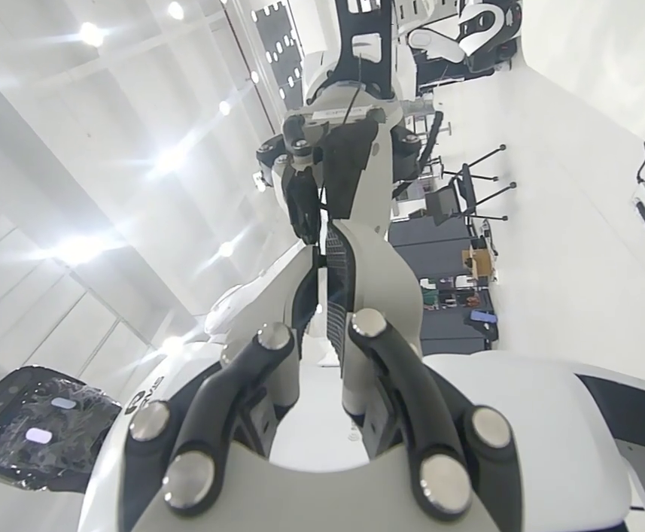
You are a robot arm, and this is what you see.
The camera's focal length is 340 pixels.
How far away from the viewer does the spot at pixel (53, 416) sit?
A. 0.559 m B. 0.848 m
A
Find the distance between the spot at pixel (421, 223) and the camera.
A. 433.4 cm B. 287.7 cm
A
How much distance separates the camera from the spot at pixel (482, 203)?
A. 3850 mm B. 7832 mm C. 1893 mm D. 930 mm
A
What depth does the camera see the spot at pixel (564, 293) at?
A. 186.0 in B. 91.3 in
B
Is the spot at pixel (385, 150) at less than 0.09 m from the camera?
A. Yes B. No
B
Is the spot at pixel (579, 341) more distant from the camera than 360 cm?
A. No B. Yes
A
